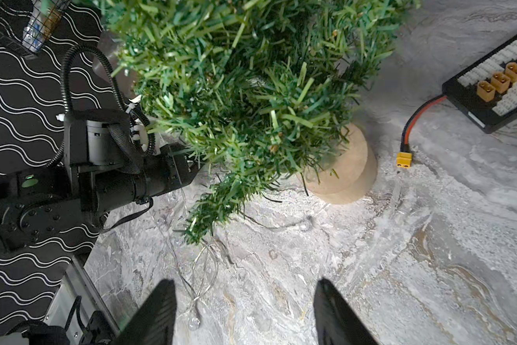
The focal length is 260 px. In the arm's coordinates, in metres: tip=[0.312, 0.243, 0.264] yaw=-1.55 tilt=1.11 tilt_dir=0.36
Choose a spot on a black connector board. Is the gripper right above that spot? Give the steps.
Black connector board: pixel (508, 77)
Where the gripper would land: (383, 310)
Offset right in the picture ≈ 0.169 m
Offset up in the picture ≈ 0.191 m
Picture right, in the arm's axes = (cos(yaw), sin(yaw)) = (cos(-1.55), sin(-1.55)) = (0.021, -1.000)
Picture up, in the arm's axes = (-sin(yaw), cos(yaw)) = (1.000, 0.021)
Move = offset right × picture right + offset up × picture up = 0.169 × (0.021, -1.000) + 0.191 × (1.000, 0.021) = (0.195, -0.165) m
Goal = tip + move = (0.312, 0.243) + (0.195, -0.165) = (0.507, 0.078) m
Length of the move = √(0.195² + (-0.165)²) = 0.255 m
Lined up (within 0.02 m)? 0.255 ≥ 0.02, so no
